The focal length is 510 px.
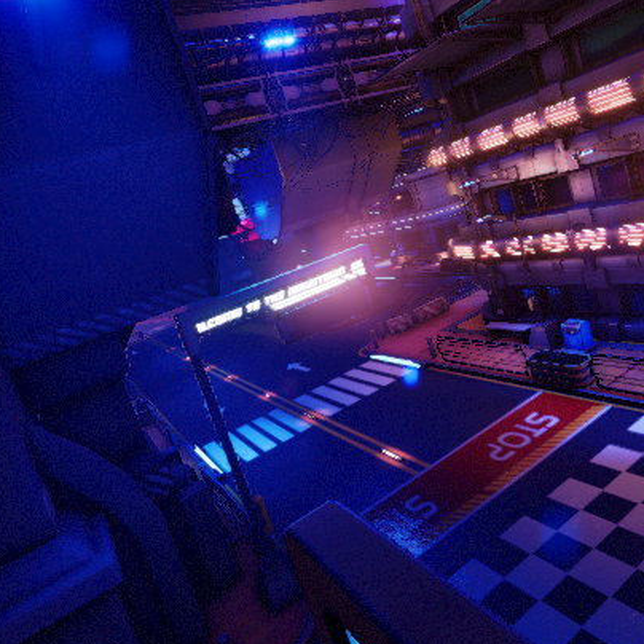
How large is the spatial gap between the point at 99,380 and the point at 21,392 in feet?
5.38

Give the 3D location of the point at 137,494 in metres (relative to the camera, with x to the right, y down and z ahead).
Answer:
(-4.02, 3.72, 11.51)

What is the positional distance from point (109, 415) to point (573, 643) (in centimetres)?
1097

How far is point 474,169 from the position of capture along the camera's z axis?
2268 cm

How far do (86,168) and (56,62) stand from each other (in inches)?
71.7

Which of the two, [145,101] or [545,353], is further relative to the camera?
[545,353]

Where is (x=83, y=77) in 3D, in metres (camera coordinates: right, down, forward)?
(-4.23, -4.36, 8.74)

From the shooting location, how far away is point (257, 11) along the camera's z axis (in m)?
25.0

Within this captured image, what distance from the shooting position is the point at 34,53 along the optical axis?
784 cm

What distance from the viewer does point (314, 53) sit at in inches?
1144

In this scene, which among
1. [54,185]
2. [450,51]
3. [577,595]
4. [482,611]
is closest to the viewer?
[482,611]

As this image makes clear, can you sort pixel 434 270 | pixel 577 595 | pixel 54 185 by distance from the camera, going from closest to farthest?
pixel 54 185 → pixel 577 595 → pixel 434 270

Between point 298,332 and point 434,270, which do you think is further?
point 434,270

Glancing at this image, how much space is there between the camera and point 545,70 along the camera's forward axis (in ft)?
60.6

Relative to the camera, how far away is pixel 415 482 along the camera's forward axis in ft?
52.2

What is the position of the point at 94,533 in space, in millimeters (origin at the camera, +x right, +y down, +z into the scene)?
(-4336, 3978, 10134)

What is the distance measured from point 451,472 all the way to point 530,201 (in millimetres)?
12543

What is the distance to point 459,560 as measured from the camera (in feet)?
40.6

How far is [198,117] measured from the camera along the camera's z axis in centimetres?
972

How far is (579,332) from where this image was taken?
19.8 meters

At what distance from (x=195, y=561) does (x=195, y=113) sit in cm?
1086

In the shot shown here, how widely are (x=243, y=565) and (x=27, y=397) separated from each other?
717 cm

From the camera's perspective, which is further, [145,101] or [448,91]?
[448,91]
